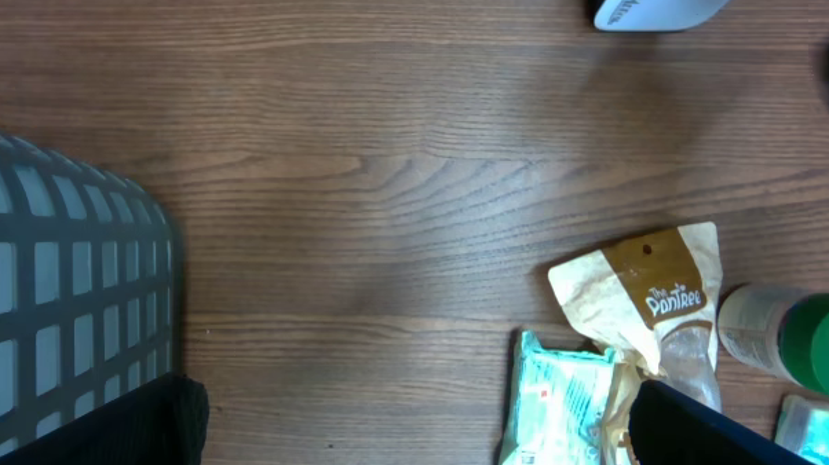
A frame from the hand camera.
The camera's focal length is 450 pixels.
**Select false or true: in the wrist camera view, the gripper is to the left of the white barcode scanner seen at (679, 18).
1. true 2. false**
1.

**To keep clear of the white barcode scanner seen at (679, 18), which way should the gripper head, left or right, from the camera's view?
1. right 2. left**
2.

